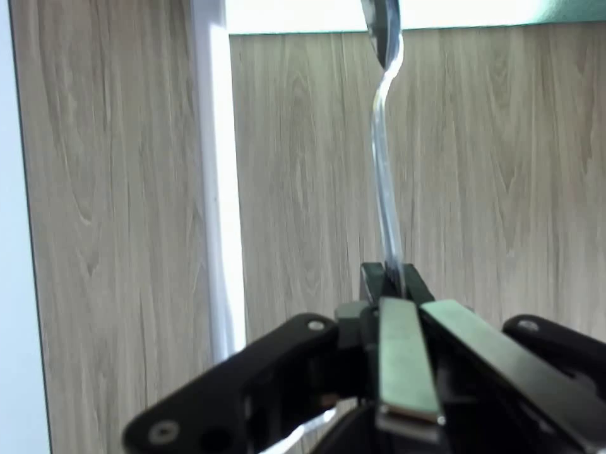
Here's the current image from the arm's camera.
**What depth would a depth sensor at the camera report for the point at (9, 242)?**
712 millimeters

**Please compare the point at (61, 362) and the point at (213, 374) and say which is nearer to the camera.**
the point at (213, 374)

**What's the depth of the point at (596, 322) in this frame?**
821 millimeters

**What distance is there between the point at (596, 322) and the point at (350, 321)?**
868 millimeters

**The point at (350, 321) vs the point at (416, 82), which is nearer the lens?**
the point at (350, 321)

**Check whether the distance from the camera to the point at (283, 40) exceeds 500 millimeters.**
yes

